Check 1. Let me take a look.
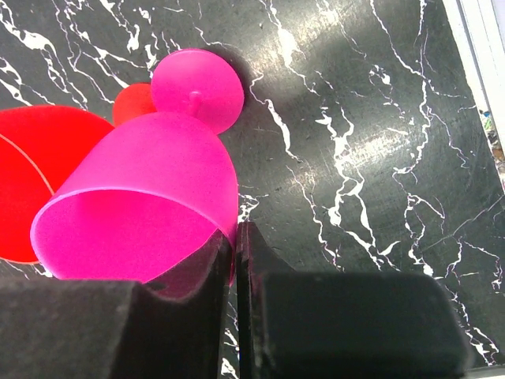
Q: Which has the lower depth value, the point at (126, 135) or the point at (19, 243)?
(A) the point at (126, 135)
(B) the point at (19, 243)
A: A
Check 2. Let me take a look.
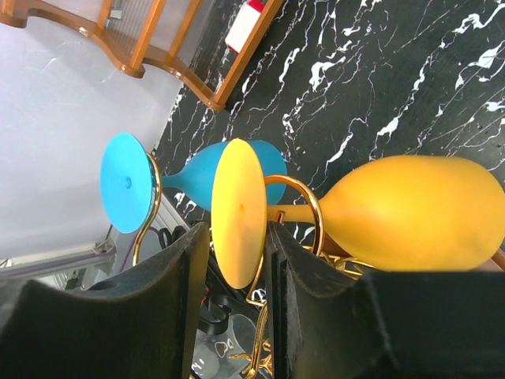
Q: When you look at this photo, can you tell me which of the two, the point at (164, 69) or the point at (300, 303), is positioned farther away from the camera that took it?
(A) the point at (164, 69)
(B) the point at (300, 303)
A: A
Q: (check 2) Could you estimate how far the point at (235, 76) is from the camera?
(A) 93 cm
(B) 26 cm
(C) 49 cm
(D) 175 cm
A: C
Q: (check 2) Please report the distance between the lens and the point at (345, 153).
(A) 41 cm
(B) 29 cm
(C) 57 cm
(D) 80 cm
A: A
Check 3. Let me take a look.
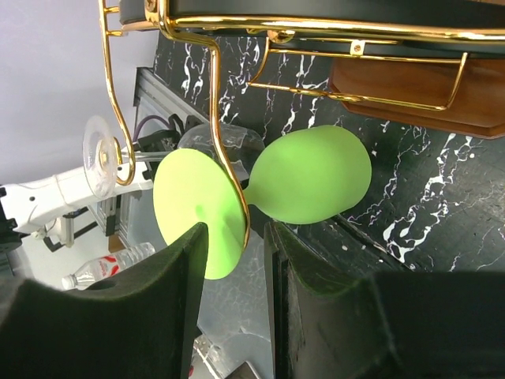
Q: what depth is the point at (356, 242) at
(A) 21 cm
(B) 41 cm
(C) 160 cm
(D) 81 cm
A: B
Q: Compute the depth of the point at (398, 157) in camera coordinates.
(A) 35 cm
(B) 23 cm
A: A
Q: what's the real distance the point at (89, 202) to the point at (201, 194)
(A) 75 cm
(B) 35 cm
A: B
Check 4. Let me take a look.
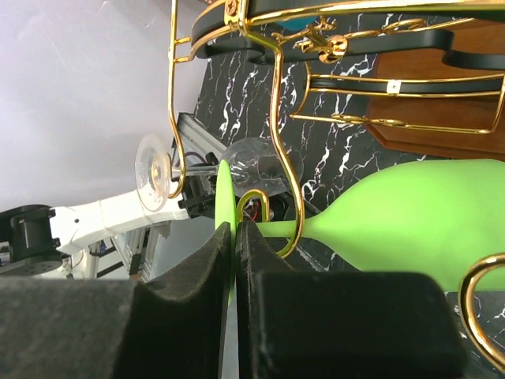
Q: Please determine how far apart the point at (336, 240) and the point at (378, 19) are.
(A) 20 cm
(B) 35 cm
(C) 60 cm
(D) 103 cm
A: B
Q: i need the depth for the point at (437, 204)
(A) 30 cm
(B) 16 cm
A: B
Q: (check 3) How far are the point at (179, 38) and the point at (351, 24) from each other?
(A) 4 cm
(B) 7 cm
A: B
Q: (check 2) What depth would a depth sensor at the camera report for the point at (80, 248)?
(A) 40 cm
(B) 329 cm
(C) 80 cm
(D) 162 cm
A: C
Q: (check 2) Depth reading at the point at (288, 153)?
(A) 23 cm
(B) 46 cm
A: B
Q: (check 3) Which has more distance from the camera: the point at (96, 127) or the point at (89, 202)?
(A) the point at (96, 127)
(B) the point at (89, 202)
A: B
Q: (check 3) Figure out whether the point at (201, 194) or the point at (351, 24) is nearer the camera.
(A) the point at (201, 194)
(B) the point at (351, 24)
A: B
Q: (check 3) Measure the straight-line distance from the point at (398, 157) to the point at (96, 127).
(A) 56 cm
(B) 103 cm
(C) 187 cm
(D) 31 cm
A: D
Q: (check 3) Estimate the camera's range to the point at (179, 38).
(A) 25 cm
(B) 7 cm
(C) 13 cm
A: C
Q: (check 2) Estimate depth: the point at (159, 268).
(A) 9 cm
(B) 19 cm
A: A
